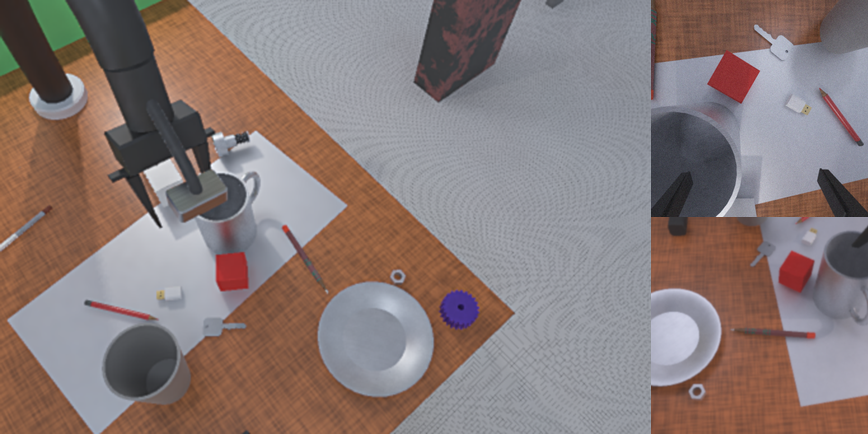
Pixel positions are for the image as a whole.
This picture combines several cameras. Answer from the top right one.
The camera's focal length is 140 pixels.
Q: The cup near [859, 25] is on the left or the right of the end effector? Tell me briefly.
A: For the cup near [859, 25], it's right.
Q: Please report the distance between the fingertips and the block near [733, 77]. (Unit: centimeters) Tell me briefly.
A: About 9.7 cm straight-line.
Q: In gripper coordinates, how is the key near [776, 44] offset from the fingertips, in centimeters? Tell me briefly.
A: The fingertips need to go 3.1 cm right, 7.3 cm up and 14.1 cm forward.
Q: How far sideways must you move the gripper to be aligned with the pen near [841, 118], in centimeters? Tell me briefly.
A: Roughly 12.4 cm right.
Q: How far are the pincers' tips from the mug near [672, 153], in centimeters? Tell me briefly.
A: That's about 11.6 cm.
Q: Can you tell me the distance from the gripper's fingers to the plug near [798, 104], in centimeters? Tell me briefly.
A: The fingertips are 12.7 cm from the plug near [798, 104].
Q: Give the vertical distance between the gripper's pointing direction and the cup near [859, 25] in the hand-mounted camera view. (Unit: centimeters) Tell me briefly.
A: That's 8.8 cm up, gripper frame.
